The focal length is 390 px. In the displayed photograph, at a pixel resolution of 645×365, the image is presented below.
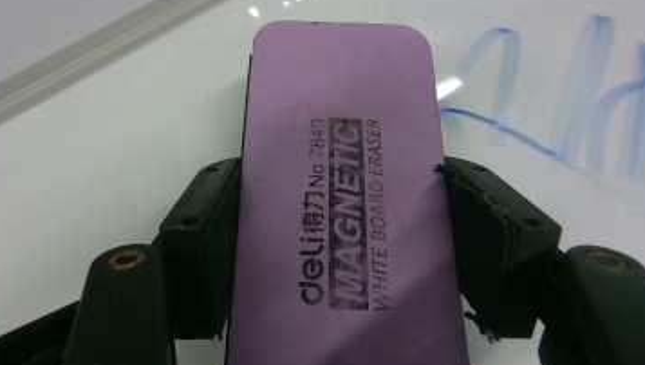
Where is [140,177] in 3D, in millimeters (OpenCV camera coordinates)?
(-61, -2, 128)

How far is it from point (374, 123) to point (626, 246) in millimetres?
86

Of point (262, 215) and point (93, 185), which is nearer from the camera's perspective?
point (262, 215)

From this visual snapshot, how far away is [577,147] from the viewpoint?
12.8 cm

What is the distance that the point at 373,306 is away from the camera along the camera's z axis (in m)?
0.08

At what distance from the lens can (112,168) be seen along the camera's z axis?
12.9 centimetres

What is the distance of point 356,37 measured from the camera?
0.317 feet

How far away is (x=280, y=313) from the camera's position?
0.247 feet

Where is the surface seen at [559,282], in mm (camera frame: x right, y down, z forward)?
(38, 16, 66)

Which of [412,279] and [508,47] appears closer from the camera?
[412,279]

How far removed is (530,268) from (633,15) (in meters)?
0.13

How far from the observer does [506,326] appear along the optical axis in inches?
2.80

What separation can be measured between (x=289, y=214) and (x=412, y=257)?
0.087 feet

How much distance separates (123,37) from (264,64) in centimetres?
8.8

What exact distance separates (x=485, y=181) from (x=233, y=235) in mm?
52

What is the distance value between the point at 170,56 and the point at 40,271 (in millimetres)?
86

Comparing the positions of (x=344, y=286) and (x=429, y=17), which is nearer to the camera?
(x=344, y=286)

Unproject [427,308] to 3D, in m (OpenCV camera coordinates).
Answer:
(0.020, 0.024, 0.078)

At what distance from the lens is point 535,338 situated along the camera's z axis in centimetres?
10.6

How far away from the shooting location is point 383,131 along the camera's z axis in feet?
0.29

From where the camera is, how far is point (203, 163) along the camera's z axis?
5.08 inches
